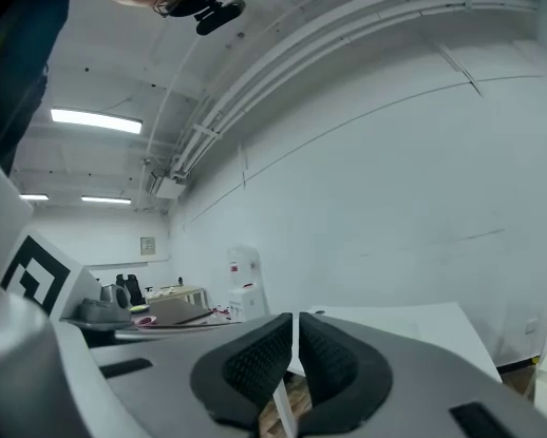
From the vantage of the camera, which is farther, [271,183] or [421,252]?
[271,183]

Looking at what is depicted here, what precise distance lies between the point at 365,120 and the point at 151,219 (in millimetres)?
5970

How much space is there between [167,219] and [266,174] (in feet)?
15.780

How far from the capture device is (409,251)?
79.2cm

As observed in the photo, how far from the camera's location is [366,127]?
1.030m

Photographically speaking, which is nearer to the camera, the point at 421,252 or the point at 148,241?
the point at 421,252

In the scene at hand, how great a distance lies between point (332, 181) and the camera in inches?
48.14

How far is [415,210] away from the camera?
2.572ft

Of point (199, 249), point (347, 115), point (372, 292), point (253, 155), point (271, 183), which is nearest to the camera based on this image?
point (372, 292)

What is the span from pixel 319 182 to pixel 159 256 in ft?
17.765

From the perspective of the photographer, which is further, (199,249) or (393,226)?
(199,249)

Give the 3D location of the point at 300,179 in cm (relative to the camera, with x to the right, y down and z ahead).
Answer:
(24.4, -36.5, 144.5)

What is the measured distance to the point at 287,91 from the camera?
1.662 m

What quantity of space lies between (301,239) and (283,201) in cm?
42.5

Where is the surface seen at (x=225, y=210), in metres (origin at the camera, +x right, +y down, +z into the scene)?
(-0.712, -0.128, 2.344)

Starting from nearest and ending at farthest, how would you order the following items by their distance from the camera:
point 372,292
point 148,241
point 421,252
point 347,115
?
point 421,252 → point 372,292 → point 347,115 → point 148,241

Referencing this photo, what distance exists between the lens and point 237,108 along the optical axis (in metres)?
1.555

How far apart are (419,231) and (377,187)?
0.415 metres

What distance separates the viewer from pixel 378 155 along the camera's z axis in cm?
96.9

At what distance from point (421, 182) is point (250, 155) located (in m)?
1.844

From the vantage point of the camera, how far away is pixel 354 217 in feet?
3.539

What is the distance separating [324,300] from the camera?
46.67 inches

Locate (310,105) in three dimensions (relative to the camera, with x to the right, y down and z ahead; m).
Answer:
(0.351, -1.170, 1.419)
